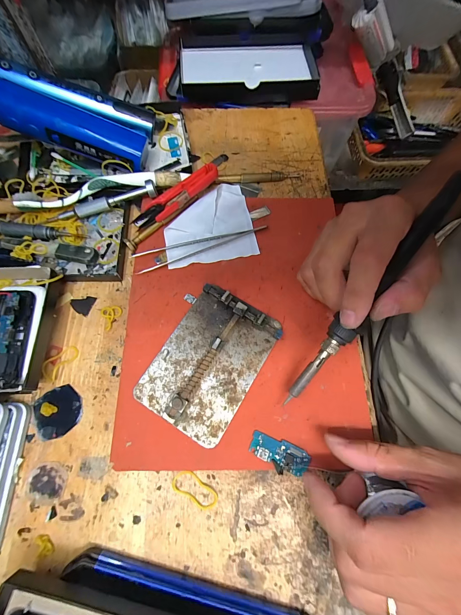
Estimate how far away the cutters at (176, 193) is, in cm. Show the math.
Edge pixels: (133, 224), (217, 168)
Real size across the view ≈ 10.2 cm
Size in the image = sqrt((217 - 133)^2 + (224 - 168)^2) = 101 px
Focal length ≈ 270 px
Distance from the camera = focal length * real size / size in the image = 270 * 10.2 / 101 = 27.3 cm
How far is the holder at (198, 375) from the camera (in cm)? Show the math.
Edge pixels: (247, 303), (171, 424)
Real size across the view ≈ 11.9 cm
Size in the image = sqrt((247 - 171)^2 + (424 - 303)^2) = 143 px
Distance from the camera = focal length * real size / size in the image = 270 * 11.9 / 143 = 22.5 cm
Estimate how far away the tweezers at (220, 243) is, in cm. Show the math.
Edge pixels: (135, 273), (263, 230)
Real size across the view ≈ 13.2 cm
Size in the image = sqrt((263 - 135)^2 + (273 - 230)^2) = 135 px
Distance from the camera = focal length * real size / size in the image = 270 * 13.2 / 135 = 26.4 cm
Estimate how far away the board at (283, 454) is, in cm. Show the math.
Edge pixels: (251, 441), (307, 469)
Real size across the view ≈ 4.9 cm
Size in the image = sqrt((307 - 251)^2 + (469 - 441)^2) = 63 px
Distance from the camera = focal length * real size / size in the image = 270 * 4.9 / 63 = 21.0 cm
